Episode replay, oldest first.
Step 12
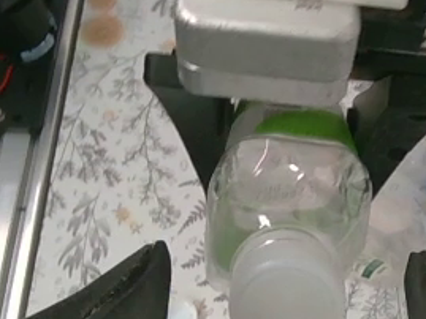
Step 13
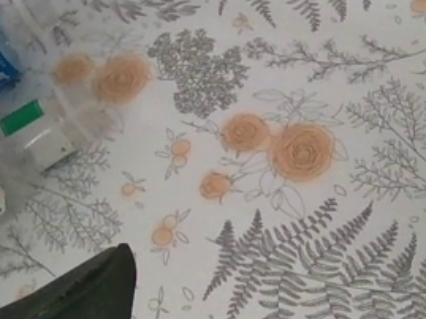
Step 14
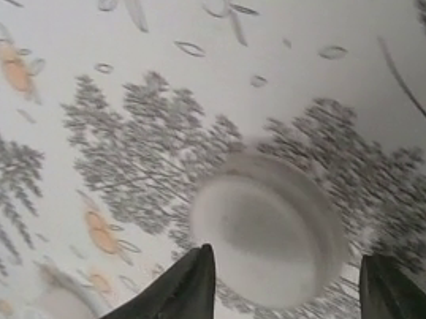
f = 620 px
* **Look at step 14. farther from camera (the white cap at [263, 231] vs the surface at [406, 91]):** white cap at [263, 231]
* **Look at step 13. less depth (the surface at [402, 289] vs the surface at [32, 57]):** surface at [402, 289]
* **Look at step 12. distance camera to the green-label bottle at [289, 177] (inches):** 8.1
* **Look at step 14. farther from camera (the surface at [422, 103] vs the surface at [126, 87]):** surface at [126, 87]
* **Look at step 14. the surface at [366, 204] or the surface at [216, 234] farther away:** surface at [216, 234]
